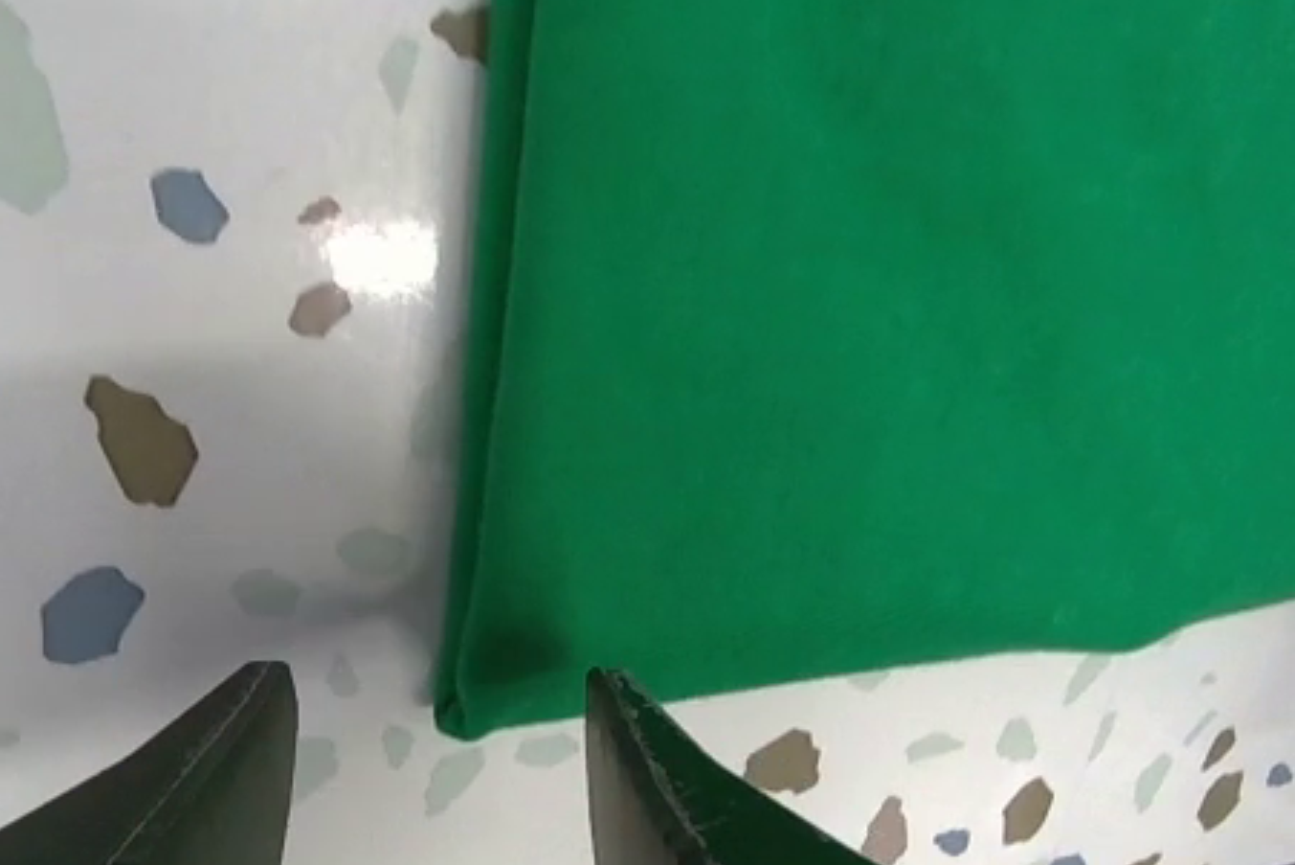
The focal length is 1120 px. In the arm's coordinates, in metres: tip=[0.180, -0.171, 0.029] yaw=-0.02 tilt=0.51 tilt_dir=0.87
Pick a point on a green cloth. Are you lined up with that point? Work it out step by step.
Green cloth: pixel (934, 265)
Where the gripper would land: (391, 600)
Offset right in the picture: about 0.087 m
Offset up in the picture: about 0.045 m
Picture right, in the arm's axes = (cos(yaw), sin(yaw)) = (cos(-0.02), sin(-0.02)) = (1.000, -0.020)
Picture up, in the arm's axes = (-sin(yaw), cos(yaw)) = (0.020, 1.000)
Move = offset right * picture right + offset up * picture up = 0.087 * (1.000, -0.020) + 0.045 * (0.020, 1.000) = (0.088, 0.043) m
Goal = tip + move = (0.180, -0.171) + (0.088, 0.043) = (0.268, -0.128) m
Length of the move = sqrt(0.088^2 + 0.043^2) = 0.098 m
Lined up (within 0.02 m)? 0.098 >= 0.02, so no
